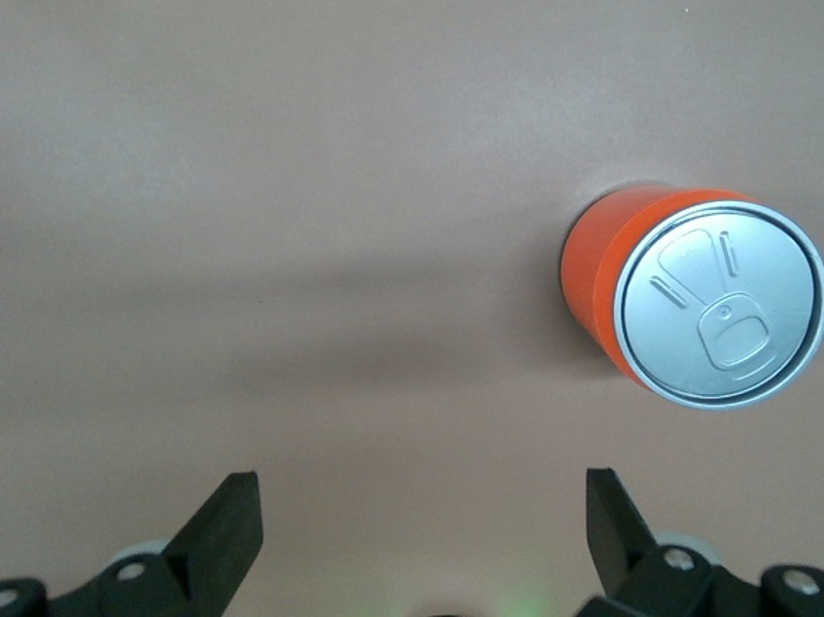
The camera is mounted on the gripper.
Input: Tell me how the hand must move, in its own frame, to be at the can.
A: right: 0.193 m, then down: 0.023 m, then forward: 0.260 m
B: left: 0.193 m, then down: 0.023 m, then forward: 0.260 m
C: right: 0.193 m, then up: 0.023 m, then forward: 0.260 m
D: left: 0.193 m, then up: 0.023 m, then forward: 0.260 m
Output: C
